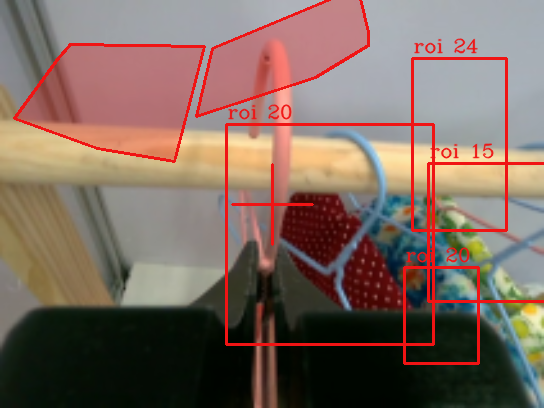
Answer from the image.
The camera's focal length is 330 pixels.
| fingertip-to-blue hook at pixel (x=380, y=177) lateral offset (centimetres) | right by 5.1 |
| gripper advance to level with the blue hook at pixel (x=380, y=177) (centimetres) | 2.7 |
